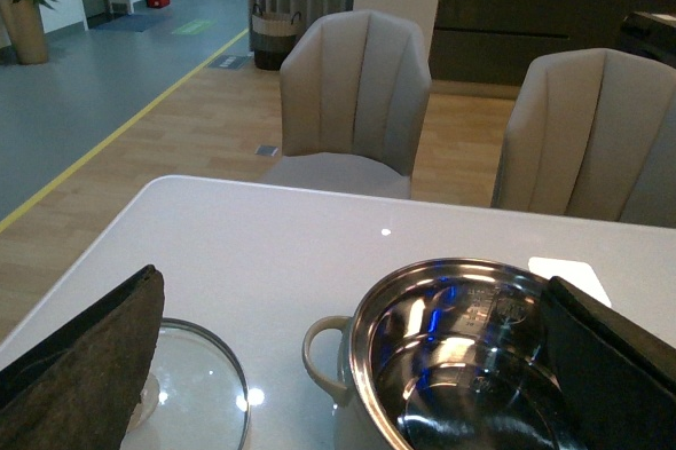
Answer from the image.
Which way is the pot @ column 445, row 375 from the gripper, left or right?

right

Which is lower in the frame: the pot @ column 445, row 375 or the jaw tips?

the pot @ column 445, row 375

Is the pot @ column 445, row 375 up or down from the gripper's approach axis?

down

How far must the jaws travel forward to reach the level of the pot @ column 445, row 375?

roughly 211 mm

